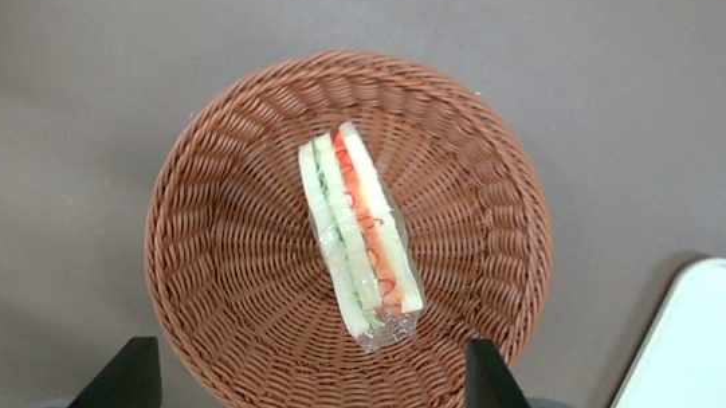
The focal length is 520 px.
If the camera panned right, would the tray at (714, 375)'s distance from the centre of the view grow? no
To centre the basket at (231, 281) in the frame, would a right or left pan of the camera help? left
